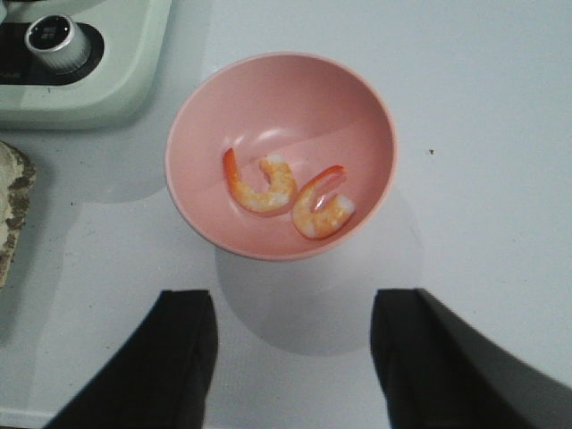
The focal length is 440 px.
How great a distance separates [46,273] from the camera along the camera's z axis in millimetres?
302

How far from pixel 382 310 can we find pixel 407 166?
227 mm

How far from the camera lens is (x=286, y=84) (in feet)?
0.975

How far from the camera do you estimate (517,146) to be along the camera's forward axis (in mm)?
310

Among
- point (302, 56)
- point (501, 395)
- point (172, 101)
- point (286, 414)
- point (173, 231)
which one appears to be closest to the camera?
point (501, 395)

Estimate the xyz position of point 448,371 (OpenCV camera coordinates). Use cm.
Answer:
(2.9, 3.0, 7.9)

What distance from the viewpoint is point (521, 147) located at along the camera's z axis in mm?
309

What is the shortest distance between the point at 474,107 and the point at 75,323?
0.314 metres

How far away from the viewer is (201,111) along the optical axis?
11.08 inches

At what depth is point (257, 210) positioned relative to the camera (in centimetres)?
29.5

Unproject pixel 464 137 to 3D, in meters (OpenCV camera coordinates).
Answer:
(0.125, -0.049, 0.315)

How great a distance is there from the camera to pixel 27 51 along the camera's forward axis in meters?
0.295

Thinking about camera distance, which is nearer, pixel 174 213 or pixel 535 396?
pixel 535 396

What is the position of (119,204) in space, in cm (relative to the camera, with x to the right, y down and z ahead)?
(-12.3, -0.1, 31.7)

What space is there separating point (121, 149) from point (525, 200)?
291mm

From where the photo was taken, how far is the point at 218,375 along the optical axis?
267 mm

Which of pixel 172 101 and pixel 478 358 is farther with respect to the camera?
pixel 172 101

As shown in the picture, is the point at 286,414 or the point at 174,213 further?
the point at 174,213

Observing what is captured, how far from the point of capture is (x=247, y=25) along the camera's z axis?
0.370 metres

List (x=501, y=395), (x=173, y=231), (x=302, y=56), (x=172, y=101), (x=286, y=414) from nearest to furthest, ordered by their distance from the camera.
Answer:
1. (x=501, y=395)
2. (x=286, y=414)
3. (x=302, y=56)
4. (x=173, y=231)
5. (x=172, y=101)

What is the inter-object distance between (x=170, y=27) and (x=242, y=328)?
0.259m

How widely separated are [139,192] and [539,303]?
275 millimetres

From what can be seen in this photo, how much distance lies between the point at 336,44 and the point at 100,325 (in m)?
0.272
